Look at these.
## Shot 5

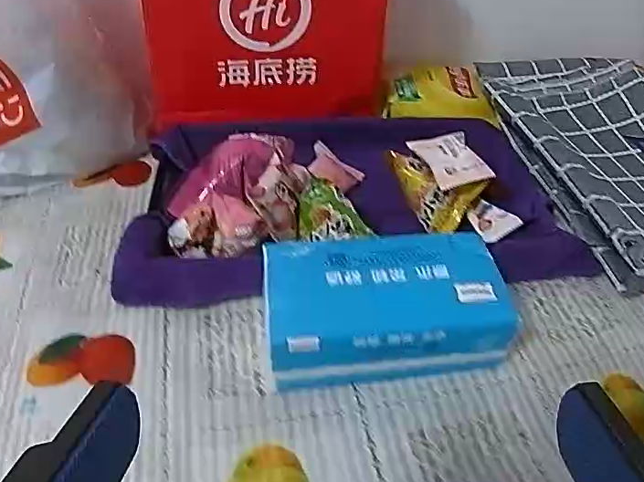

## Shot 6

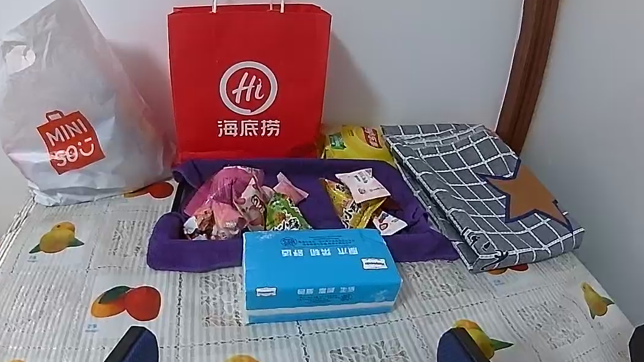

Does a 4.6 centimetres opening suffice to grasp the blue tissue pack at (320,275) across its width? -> No
